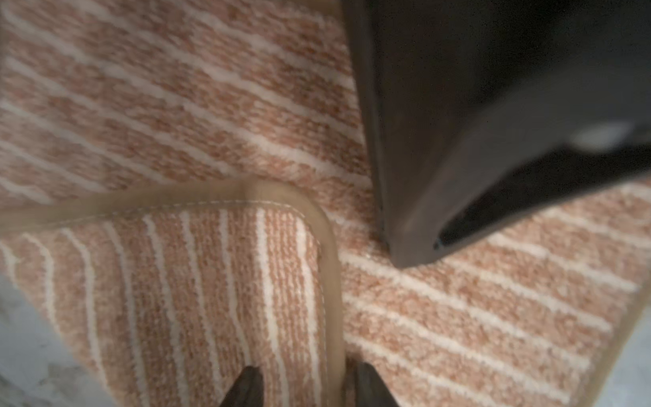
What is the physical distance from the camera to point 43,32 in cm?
8.7

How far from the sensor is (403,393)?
10.0 cm

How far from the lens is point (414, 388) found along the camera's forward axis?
0.099m

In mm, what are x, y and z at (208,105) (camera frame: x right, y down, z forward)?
(-39, -30, 89)

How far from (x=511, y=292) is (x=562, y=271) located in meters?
0.017

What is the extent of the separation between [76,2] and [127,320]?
10.5cm

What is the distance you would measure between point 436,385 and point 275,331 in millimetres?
63

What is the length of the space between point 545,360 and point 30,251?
196 mm

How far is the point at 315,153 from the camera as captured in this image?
9.0cm

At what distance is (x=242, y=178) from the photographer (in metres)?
0.092

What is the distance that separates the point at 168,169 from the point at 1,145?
6.3cm

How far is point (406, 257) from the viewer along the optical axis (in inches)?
3.13

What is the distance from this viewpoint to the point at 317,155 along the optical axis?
0.294 ft

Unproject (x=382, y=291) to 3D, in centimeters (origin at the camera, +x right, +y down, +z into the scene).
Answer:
(2.0, 3.0, 9.5)

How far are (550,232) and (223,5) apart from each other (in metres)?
0.124

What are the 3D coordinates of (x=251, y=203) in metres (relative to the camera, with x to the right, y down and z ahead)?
(-0.026, 0.000, 0.092)

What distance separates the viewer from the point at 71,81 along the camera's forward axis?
0.291 ft

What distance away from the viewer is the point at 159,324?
99 millimetres
